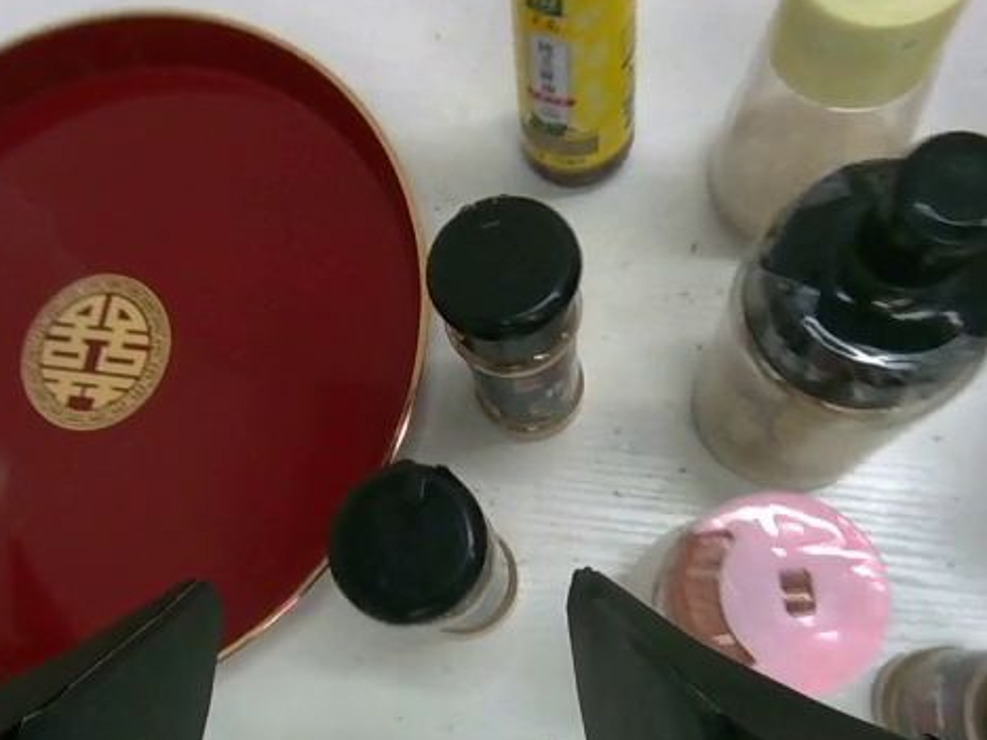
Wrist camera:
Is the arm lined up on the yellow label near (572, 32), give or take 3 centimetres?

No

Please check if the fingers are aligned to the black cap near (408, 532) within 2 centimetres.

No

Tell me how much farther the gripper must advance to line up with the black cap near (408, 532). Spell it out.

Four centimetres

What forward advance puts the fingertips level with the round red tray near (93, 355)? Spell it out.

Nineteen centimetres

My fingers vs the round red tray near (93, 355): how far apart, left to right? Spell it out.

Thirteen centimetres to the left

